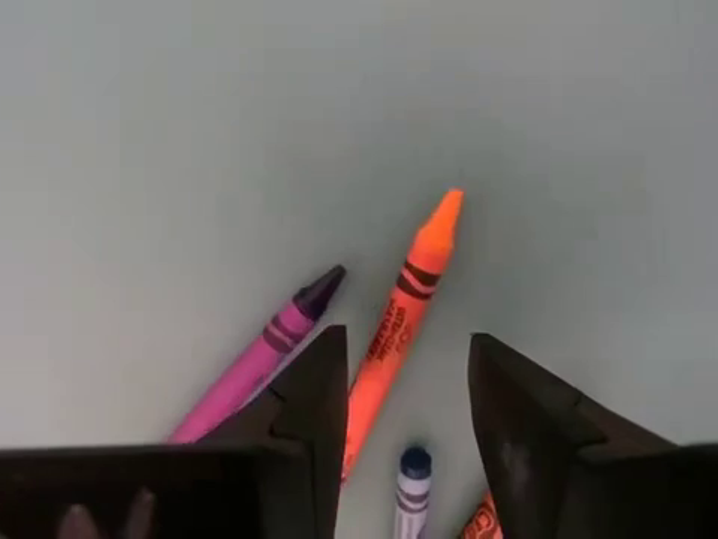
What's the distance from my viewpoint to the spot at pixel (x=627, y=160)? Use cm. Around 8.7 centimetres
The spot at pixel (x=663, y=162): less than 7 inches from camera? Yes
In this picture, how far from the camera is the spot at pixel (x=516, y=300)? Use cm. Around 9.9 centimetres
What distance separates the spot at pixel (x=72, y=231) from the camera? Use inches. Around 4.1 inches
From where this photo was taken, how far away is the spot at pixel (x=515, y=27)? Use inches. Around 3.2 inches
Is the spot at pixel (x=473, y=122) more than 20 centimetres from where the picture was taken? No
